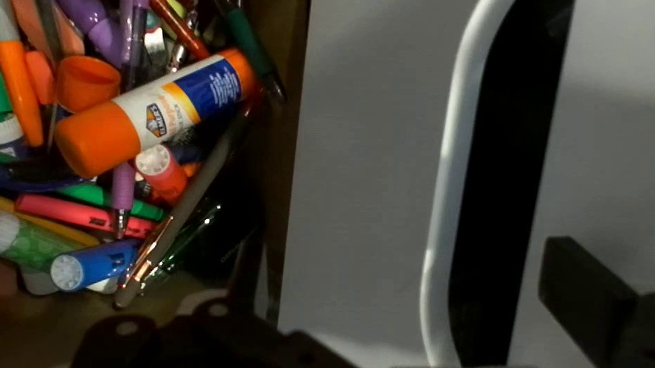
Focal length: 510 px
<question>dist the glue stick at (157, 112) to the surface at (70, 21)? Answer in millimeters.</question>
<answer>71</answer>
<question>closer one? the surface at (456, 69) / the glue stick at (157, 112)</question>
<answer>surface at (456, 69)</answer>
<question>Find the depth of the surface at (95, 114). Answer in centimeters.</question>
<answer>21.7</answer>
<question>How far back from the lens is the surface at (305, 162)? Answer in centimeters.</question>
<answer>23.0</answer>
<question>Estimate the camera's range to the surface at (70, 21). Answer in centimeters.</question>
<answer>24.7</answer>
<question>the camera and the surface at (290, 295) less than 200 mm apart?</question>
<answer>No.</answer>
